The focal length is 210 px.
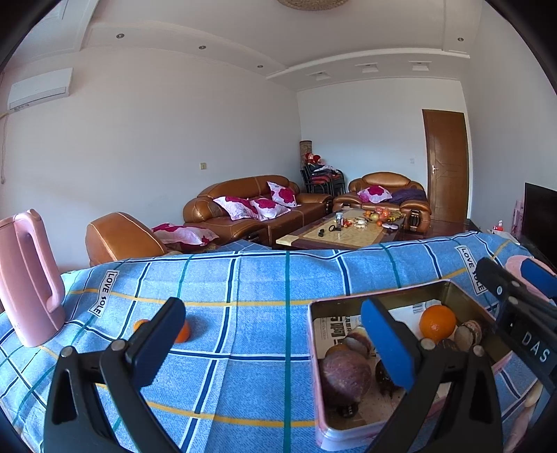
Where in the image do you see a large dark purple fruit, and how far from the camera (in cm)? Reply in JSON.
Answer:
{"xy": [345, 378], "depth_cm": 12.1}

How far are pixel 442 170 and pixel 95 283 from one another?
14.637ft

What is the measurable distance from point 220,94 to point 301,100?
2.183 metres

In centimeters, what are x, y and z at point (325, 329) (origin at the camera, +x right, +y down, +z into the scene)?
(6.0, 10.4, 22.2)

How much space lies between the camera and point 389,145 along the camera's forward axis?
10.701 ft

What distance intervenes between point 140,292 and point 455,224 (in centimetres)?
441.7

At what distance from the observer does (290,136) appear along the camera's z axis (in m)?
3.917

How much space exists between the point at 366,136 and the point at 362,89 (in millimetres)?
1014

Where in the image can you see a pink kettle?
[28,279]

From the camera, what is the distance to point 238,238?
1.874 metres

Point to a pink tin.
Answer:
(383, 299)

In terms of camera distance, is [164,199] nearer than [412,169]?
Yes

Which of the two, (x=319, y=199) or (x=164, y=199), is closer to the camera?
(x=164, y=199)

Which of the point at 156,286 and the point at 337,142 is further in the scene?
the point at 337,142

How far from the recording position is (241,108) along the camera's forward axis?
286.7cm

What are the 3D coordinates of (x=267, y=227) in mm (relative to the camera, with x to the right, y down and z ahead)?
(-44, -110, 2157)

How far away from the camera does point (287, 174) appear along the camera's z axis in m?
3.903

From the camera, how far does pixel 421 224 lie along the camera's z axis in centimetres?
243.8

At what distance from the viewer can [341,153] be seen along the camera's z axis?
3.837 m

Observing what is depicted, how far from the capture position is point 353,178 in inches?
151.78
